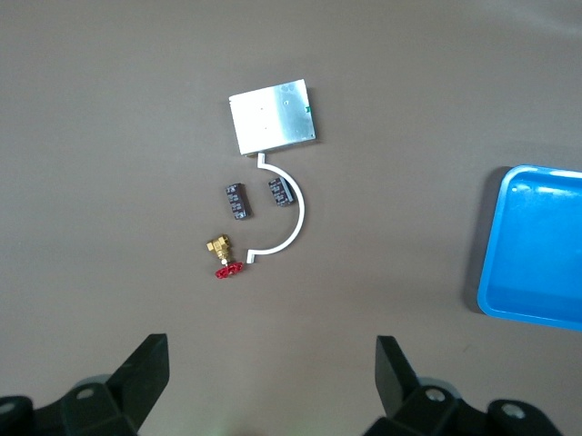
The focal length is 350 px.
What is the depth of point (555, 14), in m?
0.573
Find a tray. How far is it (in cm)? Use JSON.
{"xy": [532, 268], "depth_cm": 61.9}
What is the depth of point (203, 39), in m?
0.619
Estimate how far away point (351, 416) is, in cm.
67.8
